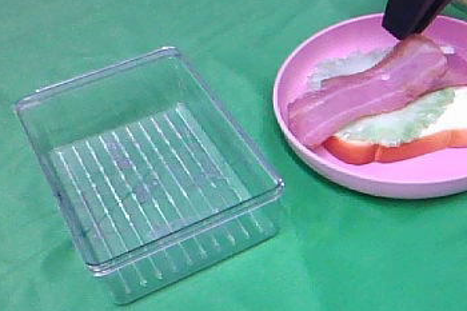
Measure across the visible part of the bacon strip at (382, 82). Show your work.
Real size ≈ 15.3 cm
Opposite edges: (288, 120), (455, 54)
Size in the image = √((455 − 288)² + (120 − 54)²) = 180 px
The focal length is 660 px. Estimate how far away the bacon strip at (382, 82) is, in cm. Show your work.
Depth = focal length × real size ÷ size in the image = 660 × 15.3 ÷ 180 = 56.1 cm
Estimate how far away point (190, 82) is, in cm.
52.2
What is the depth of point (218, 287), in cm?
43.5
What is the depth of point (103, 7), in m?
0.664
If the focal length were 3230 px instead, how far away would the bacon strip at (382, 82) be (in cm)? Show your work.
Depth = focal length × real size ÷ size in the image = 3230 × 15.3 ÷ 180 = 274.6 cm
